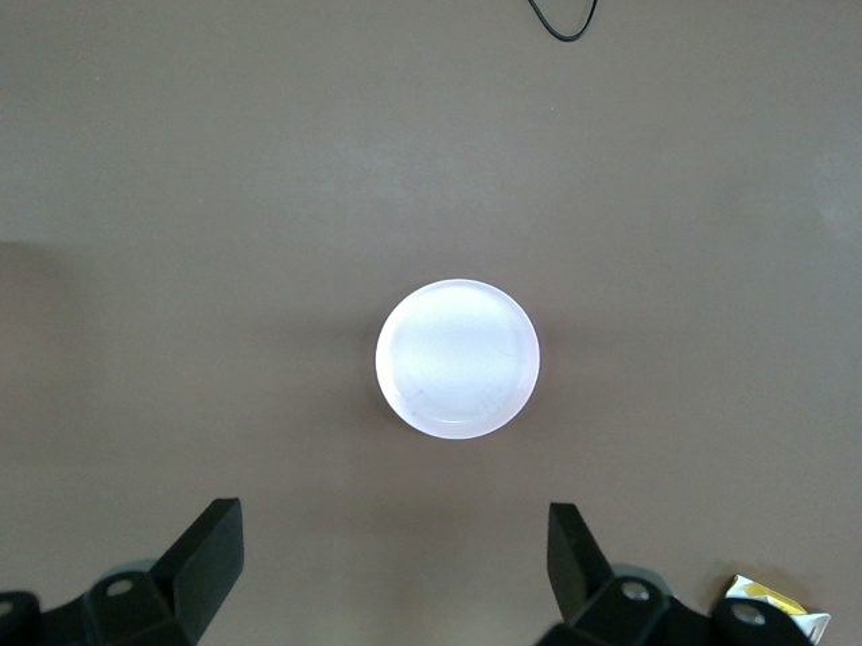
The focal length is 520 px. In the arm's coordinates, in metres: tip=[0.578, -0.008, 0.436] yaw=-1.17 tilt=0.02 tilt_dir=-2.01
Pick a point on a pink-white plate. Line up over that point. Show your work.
Pink-white plate: at (458, 358)
Going straight down, the gripper lands at: (415, 327)
Offset right in the image ~ 0.048 m
Offset up in the image ~ -0.037 m
Image right, in the arm's axes = (cos(yaw), sin(yaw)) = (cos(-1.17), sin(-1.17)) = (0.390, -0.921)
Image up, in the arm's axes = (-sin(yaw), cos(yaw)) = (0.921, 0.390)
Move = offset right * image right + offset up * image up = 0.048 * (0.390, -0.921) + (-0.037) * (0.921, 0.390) = (-0.015, -0.059) m
Target = tip + move = (0.578, -0.008) + (-0.015, -0.059) = (0.563, -0.067) m
Length of the move = sqrt((-0.015)**2 + (-0.059)**2) = 0.061 m
Lined up before moving (within 0.02 m)? 0.061 >= 0.02, so no
